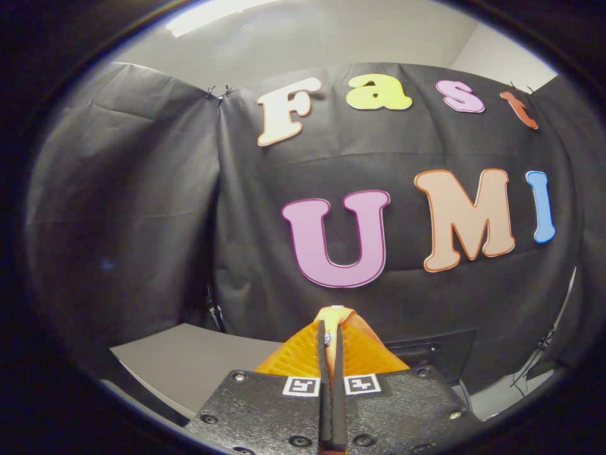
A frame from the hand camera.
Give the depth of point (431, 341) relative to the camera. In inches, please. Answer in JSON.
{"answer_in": 11.1}

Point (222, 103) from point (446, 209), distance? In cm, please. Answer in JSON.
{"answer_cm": 101.7}

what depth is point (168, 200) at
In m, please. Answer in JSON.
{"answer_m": 0.563}

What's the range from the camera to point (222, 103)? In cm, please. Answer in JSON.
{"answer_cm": 74.2}

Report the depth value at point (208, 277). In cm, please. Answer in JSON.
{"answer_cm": 67.4}

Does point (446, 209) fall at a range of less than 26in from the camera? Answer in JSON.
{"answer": true}

